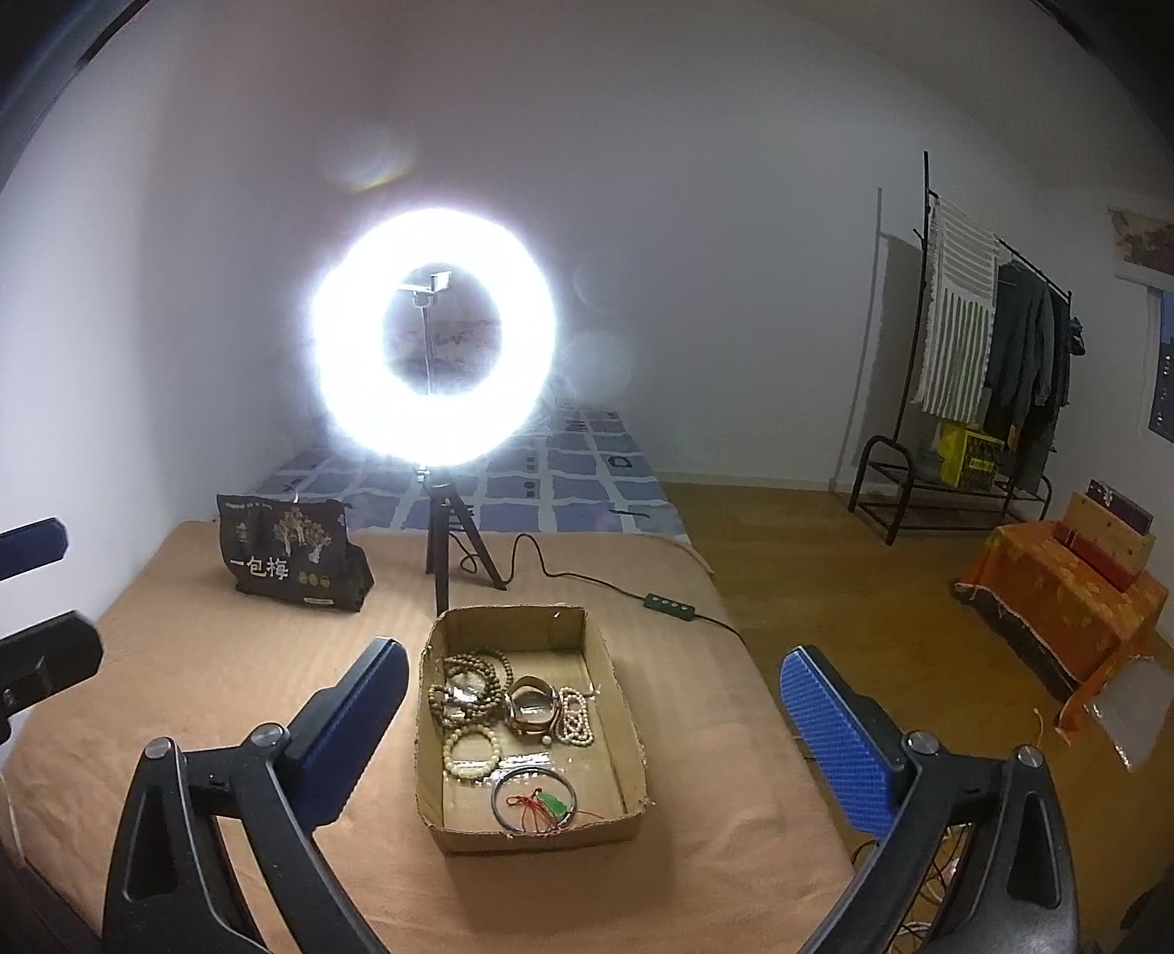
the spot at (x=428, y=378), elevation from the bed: 289 mm
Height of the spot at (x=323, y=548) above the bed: 88 mm
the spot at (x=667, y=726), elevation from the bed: 0 mm
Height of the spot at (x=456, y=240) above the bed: 437 mm
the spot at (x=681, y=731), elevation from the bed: 0 mm
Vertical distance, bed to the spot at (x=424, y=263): 415 mm
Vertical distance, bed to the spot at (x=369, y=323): 354 mm
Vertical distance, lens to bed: 362 mm
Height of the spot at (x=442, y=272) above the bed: 404 mm
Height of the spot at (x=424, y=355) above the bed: 314 mm
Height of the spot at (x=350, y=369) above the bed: 303 mm
